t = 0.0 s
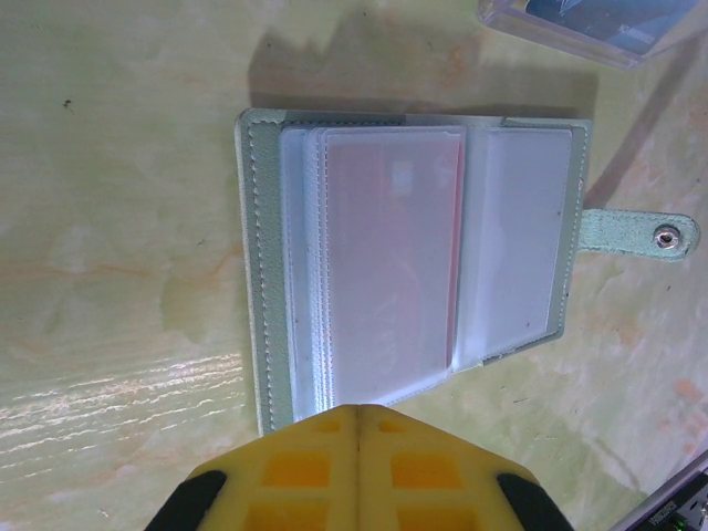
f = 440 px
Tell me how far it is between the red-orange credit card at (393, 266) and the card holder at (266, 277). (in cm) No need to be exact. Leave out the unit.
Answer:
4
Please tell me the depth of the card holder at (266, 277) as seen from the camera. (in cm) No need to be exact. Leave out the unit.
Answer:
13
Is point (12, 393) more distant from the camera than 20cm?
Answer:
nope
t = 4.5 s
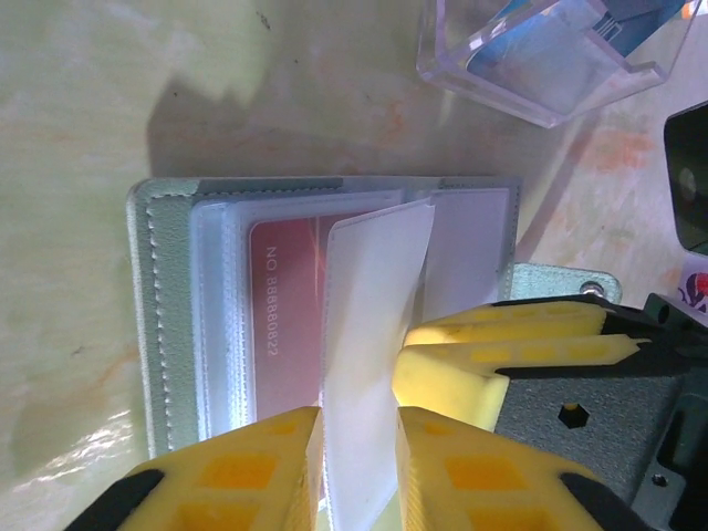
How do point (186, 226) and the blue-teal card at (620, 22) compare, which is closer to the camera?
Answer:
point (186, 226)
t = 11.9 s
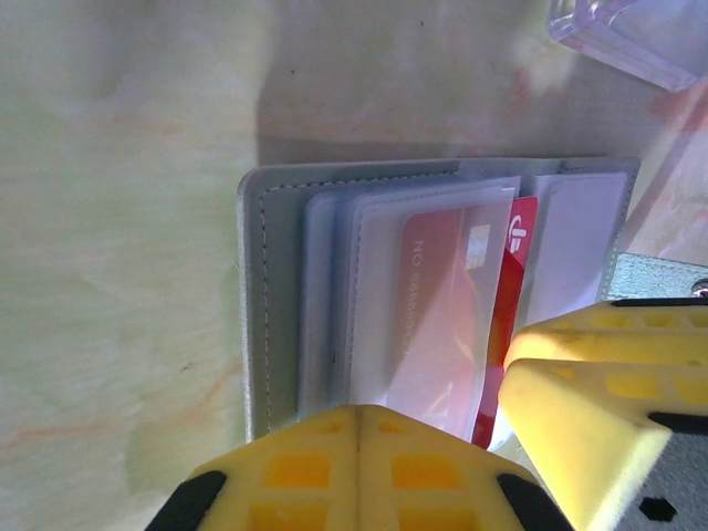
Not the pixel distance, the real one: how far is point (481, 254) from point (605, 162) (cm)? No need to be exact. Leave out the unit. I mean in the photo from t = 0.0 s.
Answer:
10
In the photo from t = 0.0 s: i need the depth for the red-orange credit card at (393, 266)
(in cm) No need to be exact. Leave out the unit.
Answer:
14
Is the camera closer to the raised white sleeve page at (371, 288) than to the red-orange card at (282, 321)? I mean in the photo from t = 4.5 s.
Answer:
nope
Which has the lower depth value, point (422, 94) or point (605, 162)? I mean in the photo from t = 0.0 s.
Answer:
point (422, 94)
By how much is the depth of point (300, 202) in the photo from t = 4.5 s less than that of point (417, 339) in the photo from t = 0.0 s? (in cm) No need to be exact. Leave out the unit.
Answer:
5
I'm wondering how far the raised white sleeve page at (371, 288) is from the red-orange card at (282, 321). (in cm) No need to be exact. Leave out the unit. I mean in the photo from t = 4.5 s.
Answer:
3
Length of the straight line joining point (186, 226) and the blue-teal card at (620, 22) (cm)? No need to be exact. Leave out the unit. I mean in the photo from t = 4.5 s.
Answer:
17
